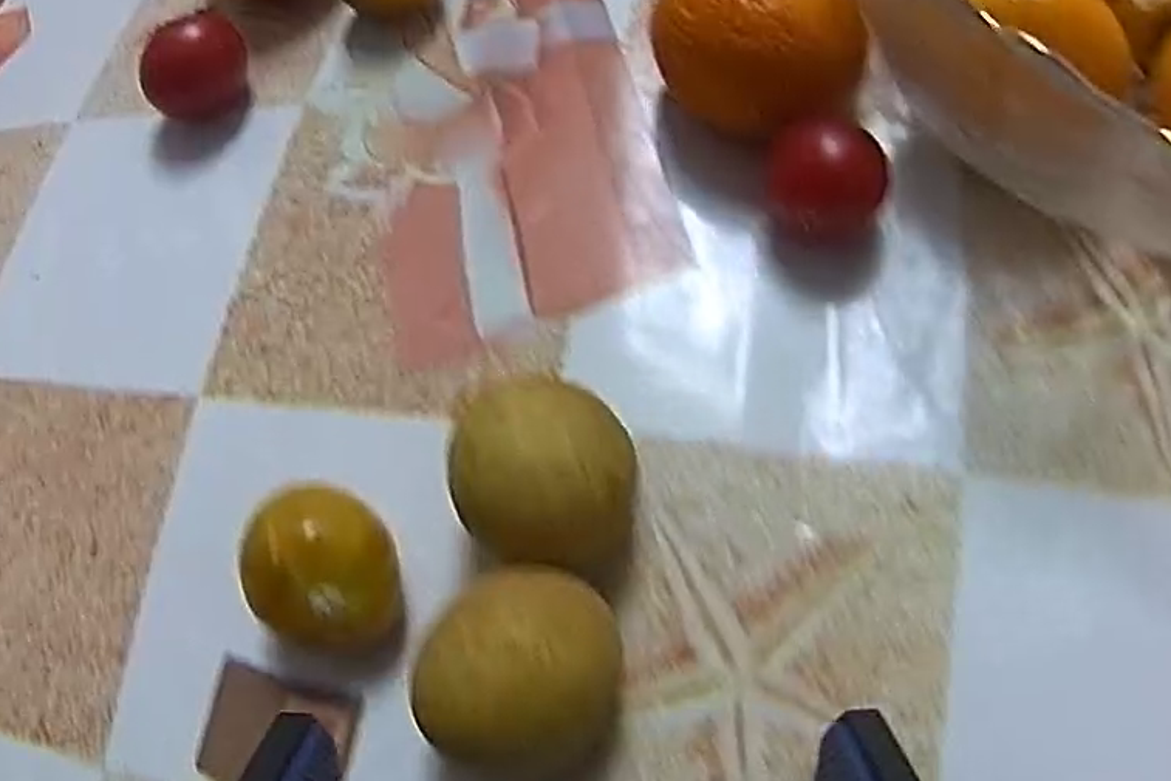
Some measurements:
Seen from the camera, the yellow fruit at pixel (317,562) lies at a depth of 12.5cm.
Width-wise, the yellow-green fruit at pixel (515,675) comes in at 2.5cm.
From the image, the width of the yellow fruit at pixel (317,562) is estimated at 2.3cm.
